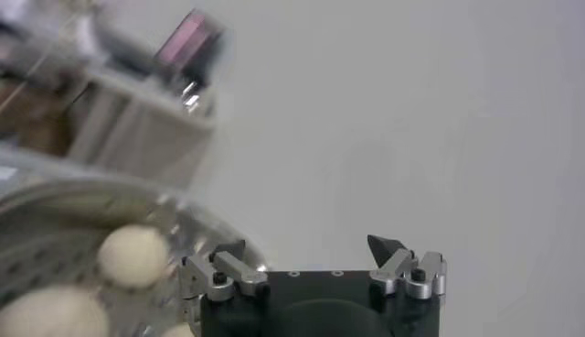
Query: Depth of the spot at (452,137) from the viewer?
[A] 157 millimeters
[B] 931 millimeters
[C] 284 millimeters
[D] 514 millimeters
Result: D
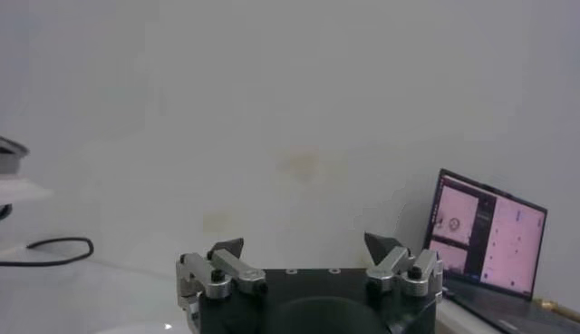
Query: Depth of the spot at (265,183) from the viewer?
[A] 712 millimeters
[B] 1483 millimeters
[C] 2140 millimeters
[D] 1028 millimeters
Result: A
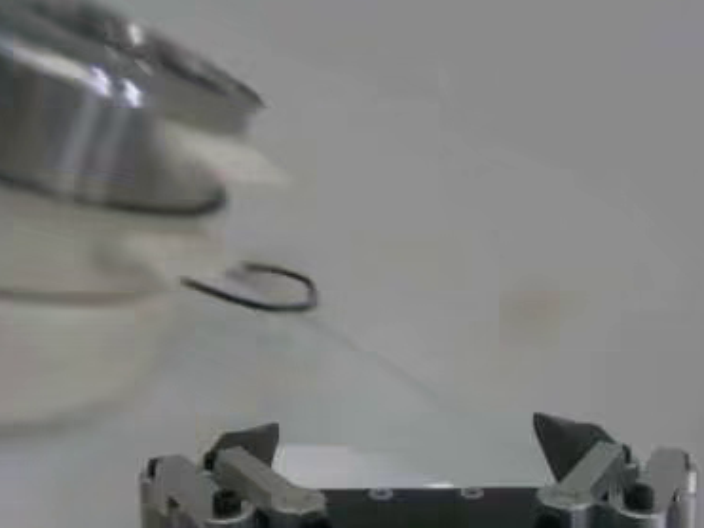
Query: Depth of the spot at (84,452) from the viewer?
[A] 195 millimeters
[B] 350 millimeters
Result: B
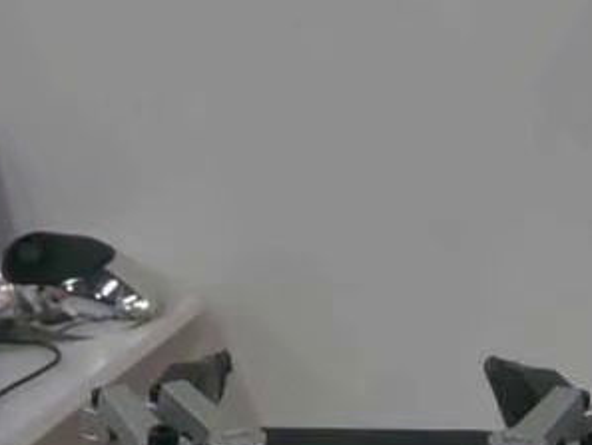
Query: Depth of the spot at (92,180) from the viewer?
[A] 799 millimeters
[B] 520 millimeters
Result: A
